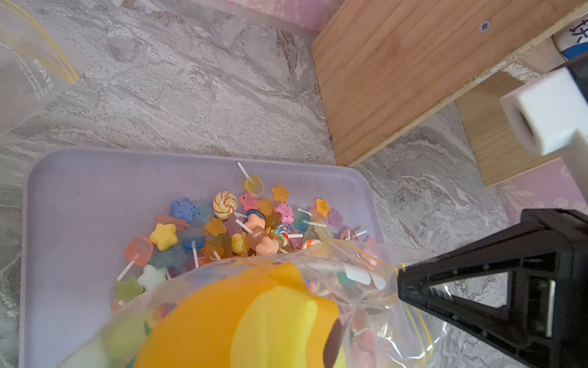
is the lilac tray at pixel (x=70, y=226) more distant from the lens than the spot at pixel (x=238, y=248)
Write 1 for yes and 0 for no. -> 0
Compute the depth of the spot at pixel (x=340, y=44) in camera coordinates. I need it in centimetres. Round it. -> The image puts the spot at pixel (x=340, y=44) at a depth of 47 cm.
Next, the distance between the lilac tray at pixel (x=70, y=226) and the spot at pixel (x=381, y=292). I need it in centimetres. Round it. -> Taking depth into account, the lilac tray at pixel (x=70, y=226) and the spot at pixel (x=381, y=292) are 24 cm apart.
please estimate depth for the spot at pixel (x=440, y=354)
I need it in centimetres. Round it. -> The camera sees the spot at pixel (x=440, y=354) at a depth of 43 cm.
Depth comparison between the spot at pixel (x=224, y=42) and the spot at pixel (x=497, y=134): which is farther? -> Comparing the spot at pixel (x=224, y=42) with the spot at pixel (x=497, y=134), the object at greater depth is the spot at pixel (x=497, y=134).
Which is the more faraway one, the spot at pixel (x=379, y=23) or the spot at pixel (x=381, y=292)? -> Comparing how far the spot at pixel (x=379, y=23) and the spot at pixel (x=381, y=292) are from the camera, the farther is the spot at pixel (x=379, y=23).
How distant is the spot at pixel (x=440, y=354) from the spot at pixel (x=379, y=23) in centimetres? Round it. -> Between the spot at pixel (x=379, y=23) and the spot at pixel (x=440, y=354), the distance is 40 cm.
